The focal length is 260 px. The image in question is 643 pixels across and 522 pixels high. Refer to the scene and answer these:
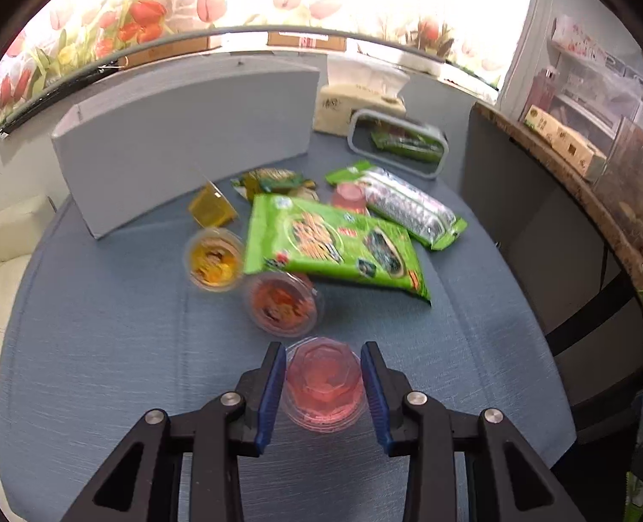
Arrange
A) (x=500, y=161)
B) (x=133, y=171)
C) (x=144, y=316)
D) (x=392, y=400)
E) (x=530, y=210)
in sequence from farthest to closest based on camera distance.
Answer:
(x=530, y=210)
(x=500, y=161)
(x=133, y=171)
(x=144, y=316)
(x=392, y=400)

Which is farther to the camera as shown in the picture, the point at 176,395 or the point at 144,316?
the point at 144,316

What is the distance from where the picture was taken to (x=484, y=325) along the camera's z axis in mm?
194

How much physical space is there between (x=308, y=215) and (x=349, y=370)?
116mm

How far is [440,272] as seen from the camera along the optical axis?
225 mm

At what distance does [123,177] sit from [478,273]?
14.11 inches

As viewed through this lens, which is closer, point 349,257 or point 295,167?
point 349,257

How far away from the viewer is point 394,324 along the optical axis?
0.184m

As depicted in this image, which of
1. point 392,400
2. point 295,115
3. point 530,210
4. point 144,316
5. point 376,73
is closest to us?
point 392,400

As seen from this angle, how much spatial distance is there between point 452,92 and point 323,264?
25.53 inches

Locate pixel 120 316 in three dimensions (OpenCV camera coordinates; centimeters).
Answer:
(-15.4, 3.8, 15.4)

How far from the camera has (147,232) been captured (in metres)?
0.210

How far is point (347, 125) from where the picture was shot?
37.2cm

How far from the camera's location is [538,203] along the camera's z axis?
2.825 ft

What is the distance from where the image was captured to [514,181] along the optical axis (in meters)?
0.757

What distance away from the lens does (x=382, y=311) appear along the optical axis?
0.190m

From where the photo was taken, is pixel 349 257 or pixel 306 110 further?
pixel 306 110

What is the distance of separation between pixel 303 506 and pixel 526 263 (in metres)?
1.381

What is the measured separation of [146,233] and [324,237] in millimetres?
172

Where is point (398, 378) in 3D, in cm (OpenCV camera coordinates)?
(2.9, 4.4, 8.9)

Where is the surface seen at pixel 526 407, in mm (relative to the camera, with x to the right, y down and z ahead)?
(175, 120, 145)

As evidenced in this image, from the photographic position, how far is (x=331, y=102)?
0.348 meters

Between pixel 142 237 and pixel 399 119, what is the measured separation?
332 mm
